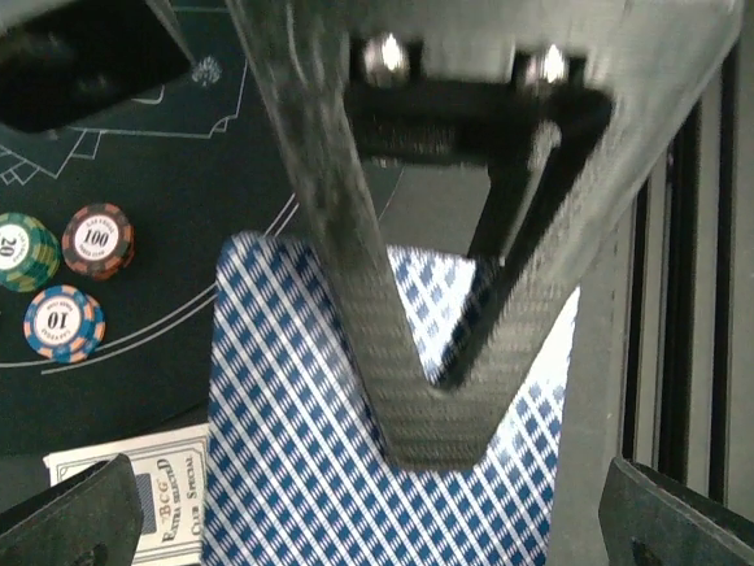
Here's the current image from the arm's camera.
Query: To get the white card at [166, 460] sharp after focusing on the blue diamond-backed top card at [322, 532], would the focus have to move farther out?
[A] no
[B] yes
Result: [B] yes
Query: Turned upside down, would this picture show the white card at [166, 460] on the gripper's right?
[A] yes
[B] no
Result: [A] yes
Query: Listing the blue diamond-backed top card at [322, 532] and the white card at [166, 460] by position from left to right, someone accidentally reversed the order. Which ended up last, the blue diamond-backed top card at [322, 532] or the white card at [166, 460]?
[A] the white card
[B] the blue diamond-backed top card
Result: [A] the white card
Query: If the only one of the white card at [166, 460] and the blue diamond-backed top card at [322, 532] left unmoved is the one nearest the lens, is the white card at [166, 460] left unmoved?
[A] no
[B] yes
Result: [A] no
